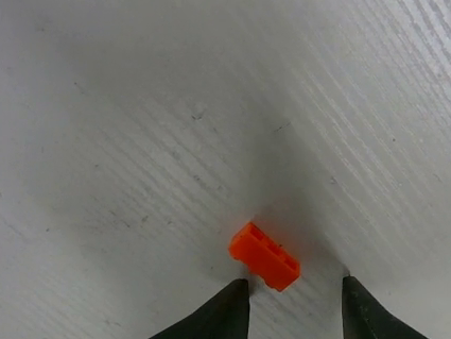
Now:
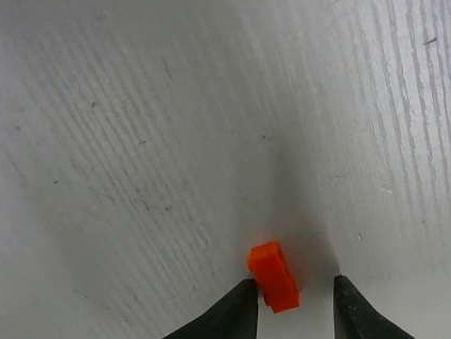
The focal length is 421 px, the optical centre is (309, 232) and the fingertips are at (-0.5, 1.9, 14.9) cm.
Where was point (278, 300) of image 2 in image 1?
[273, 278]
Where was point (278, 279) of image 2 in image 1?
[269, 260]
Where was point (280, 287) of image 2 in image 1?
[273, 266]
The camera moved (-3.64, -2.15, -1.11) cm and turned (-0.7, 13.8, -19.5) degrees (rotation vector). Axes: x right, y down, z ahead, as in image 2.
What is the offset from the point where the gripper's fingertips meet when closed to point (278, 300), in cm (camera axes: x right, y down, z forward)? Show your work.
Same point in image 1: (273, 278)
Lens distortion: small
Without the rotation = (273, 278) rotated by (0.7, -13.8, 19.5) degrees = (155, 242)
Shift in x = 155 − 278 = -123 px
Pixels from centre = 155 − 309 = -154 px
Depth = (focal length × move right − pixels from centre × move ahead) / shift = (421 × (-3.64) − (-154) × (-1.11)) / (-123) = (-1532.44 − 170.94) / (-123) = -1703.38 / (-123) = 13.8 cm
Right of the camera = (x − centre x) × depth / focal length = (278 − 309) × 13.8 / 421 = -1.0 cm
Down from the camera = (y − centre y) × depth / focal length = (300 − 232) × 13.8 / 421 = 2.2 cm
From the fingertips = (right, down, depth) − fingertips = (-1.0, 2.2, 13.8) − (-0.5, 1.9, 14.9) = (-0.5, 0.3, -1.1) cm
Between the fingers? yes
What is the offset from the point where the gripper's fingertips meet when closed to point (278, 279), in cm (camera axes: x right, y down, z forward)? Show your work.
Same point in image 1: (269, 260)
Lens distortion: small
Without the rotation = (269, 260) rotated by (0.7, -13.8, 19.5) degrees = (157, 223)
Shift in x = 157 − 278 = -121 px
Pixels from centre = 157 − 309 = -152 px
Depth = (focal length × move right − pixels from centre × move ahead) / shift = (421 × (-3.64) − (-152) × (-1.11)) / (-121) = (-1532.44 − 168.72) / (-121) = -1701.16 / (-121) = 14.1 cm
Right of the camera = (x − centre x) × depth / focal length = (278 − 309) × 14.1 / 421 = -1.0 cm
Down from the camera = (y − centre y) × depth / focal length = (279 − 232) × 14.1 / 421 = 1.6 cm
From the fingertips = (right, down, depth) − fingertips = (-1.0, 1.6, 14.1) − (-0.5, 1.9, 14.9) = (-0.5, -0.3, -0.8) cm
Between the fingers? yes
